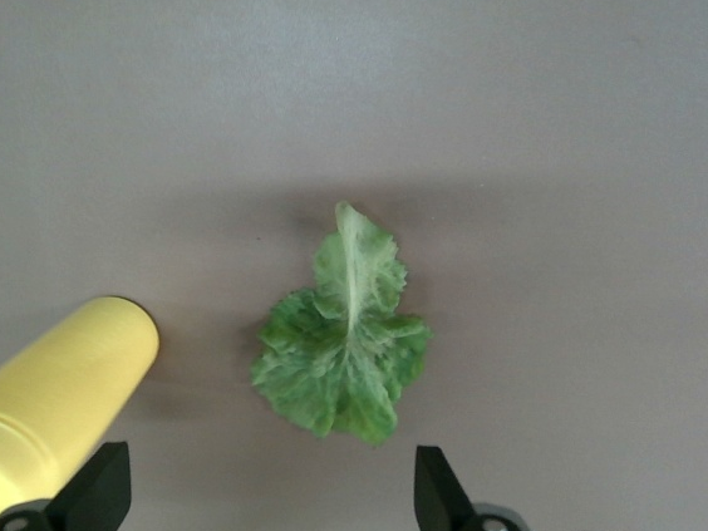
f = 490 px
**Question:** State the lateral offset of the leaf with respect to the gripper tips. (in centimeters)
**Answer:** 3.6 centimetres to the right.

